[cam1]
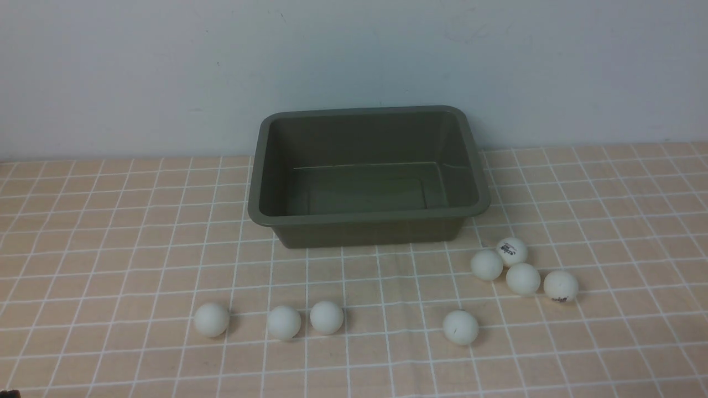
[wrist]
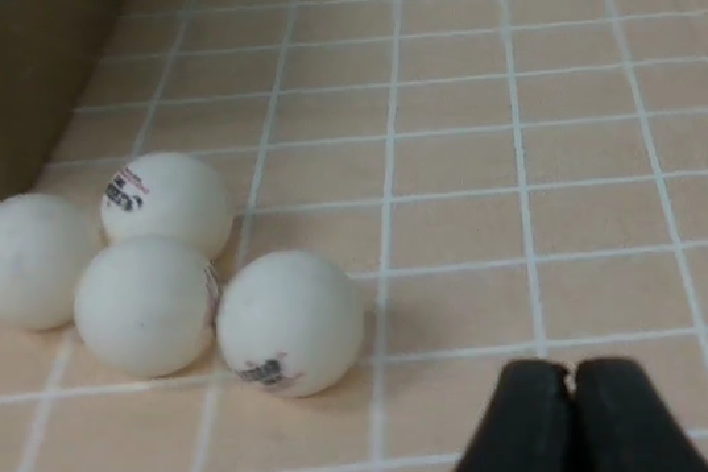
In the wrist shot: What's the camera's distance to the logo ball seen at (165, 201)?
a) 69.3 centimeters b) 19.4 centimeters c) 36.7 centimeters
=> c
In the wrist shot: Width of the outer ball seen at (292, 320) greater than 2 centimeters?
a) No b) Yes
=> b
